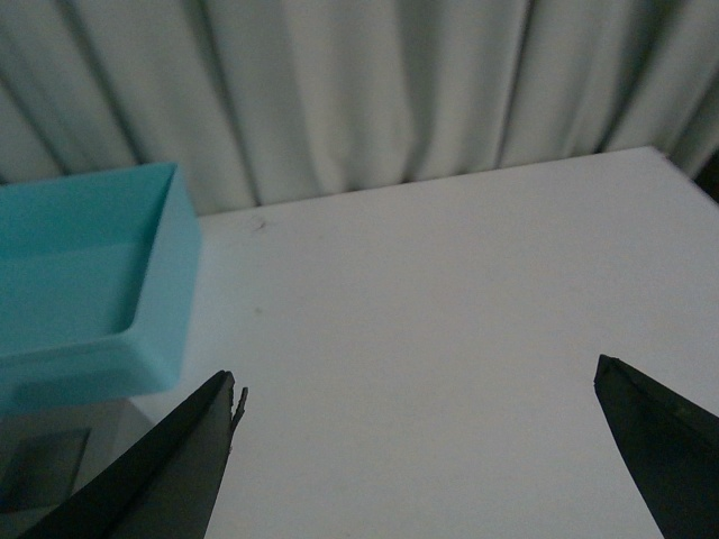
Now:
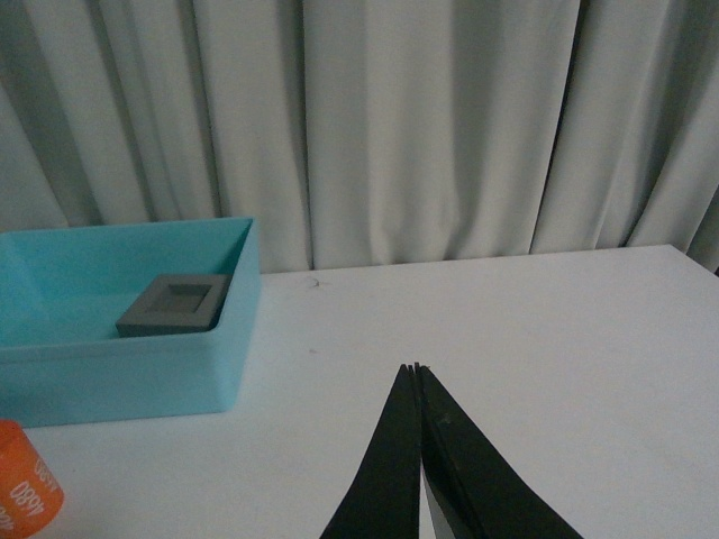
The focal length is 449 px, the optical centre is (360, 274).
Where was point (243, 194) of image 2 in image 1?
[159, 134]
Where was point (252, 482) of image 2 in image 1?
hidden
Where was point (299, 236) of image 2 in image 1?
[235, 173]
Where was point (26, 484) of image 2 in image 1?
out of view
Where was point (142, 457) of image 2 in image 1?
hidden
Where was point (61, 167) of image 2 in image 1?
out of view
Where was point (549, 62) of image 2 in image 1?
out of view
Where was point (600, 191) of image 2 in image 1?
[574, 95]
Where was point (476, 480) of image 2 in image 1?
on the gripper
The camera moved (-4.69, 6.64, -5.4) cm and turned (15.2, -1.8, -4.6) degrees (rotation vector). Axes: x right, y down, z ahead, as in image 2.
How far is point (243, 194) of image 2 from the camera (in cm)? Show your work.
Match in image 1: (159, 134)
Lens distortion: small
With the camera's turn undone = (159, 134) rotated by (-15.2, 1.8, 4.6) degrees = (191, 244)
Disparity in x = 191 − 243 = -52 px
Pixels from centre = 191 − 360 = -169 px
Depth = (focal length × move right − pixels from centre × move ahead) / disparity = (449 × (-4.69) − (-169) × (-5.4)) / (-52) = (-2105.81 − 912.6) / (-52) = -3018.41 / (-52) = 58.0 cm
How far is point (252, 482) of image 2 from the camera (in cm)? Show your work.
Match in image 1: hidden, so can't triangulate
Depth ≈ 36.9 cm
